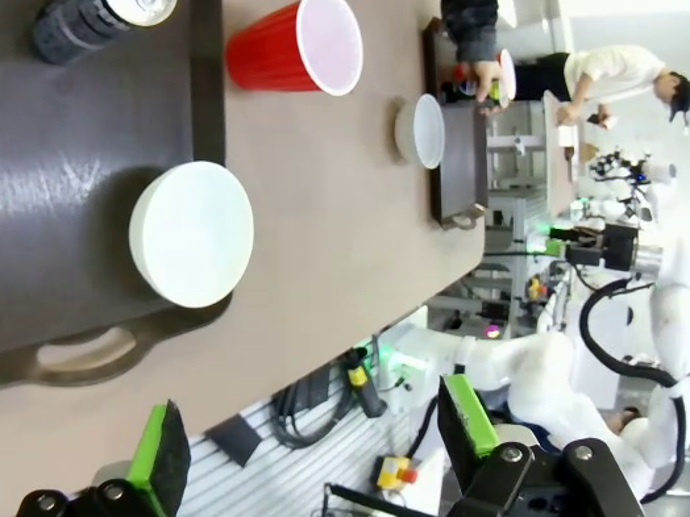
Checking: how far is the smooth matt bowl at [191, 228] from my camera right now, in cm?
=> 37.0
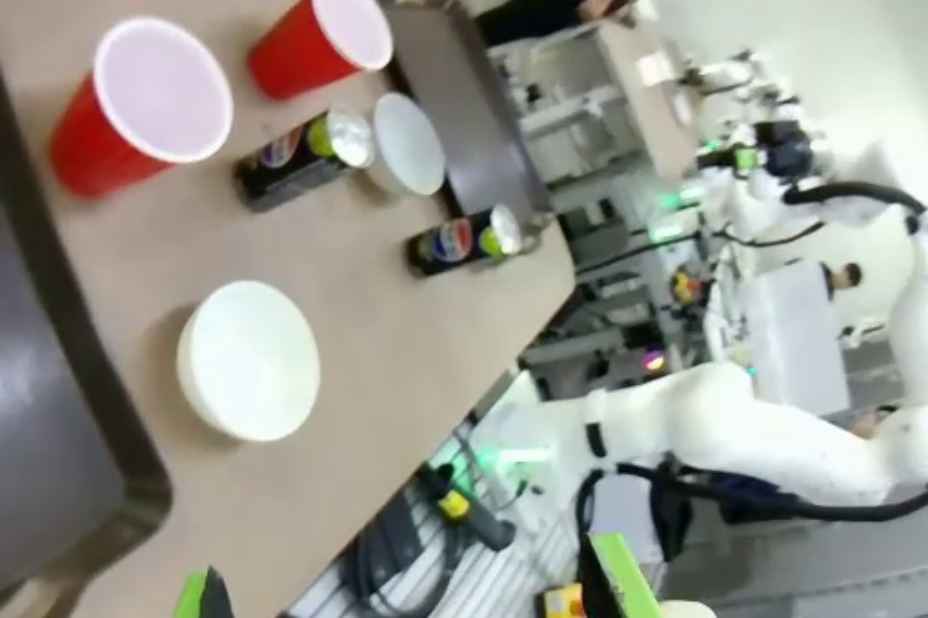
Checking: how far is the smooth matt bowl at [250, 355] from my camera right now, in cm?
=> 45.2
